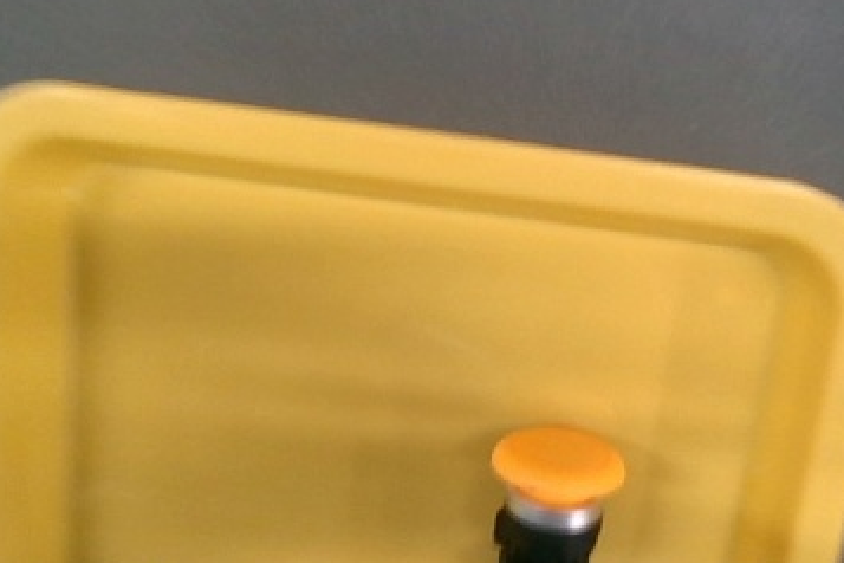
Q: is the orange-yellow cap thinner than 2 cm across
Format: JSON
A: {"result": false}
